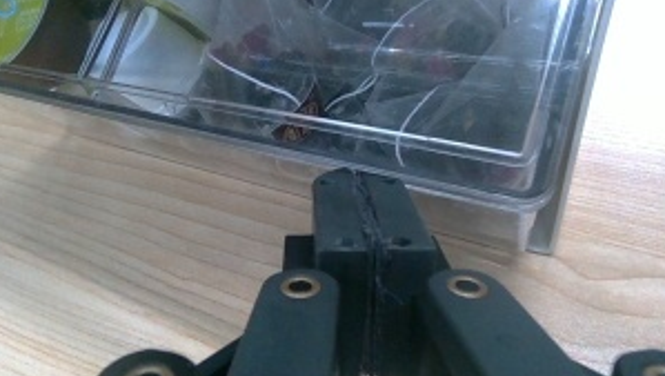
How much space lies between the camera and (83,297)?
19.3 cm

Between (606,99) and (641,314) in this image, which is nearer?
(641,314)

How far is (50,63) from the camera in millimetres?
169

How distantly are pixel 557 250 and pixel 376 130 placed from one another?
3.39 inches

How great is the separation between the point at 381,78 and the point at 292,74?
0.089 feet

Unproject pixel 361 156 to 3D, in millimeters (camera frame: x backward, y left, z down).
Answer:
(-131, -8, -8)

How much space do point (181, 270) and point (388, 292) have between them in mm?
134

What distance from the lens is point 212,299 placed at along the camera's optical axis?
182 mm

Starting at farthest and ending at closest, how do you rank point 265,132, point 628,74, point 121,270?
point 628,74, point 121,270, point 265,132

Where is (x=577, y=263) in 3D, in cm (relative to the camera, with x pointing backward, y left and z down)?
(-16.8, -8.3, 2.6)

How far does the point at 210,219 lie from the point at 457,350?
16.2cm

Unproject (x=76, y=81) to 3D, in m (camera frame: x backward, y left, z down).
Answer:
(-0.150, 0.082, -0.034)

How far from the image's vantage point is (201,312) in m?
0.18

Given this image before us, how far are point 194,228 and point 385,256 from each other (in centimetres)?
14.5

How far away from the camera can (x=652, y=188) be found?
0.18 metres

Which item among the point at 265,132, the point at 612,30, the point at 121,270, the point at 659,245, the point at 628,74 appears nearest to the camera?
the point at 265,132

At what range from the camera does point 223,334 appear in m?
0.17

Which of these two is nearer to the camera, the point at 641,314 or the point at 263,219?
the point at 641,314

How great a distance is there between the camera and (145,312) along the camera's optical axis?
18.3cm

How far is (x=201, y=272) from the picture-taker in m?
0.19

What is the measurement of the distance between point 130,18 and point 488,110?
13.3 centimetres

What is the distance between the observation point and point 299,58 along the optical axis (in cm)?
14.3
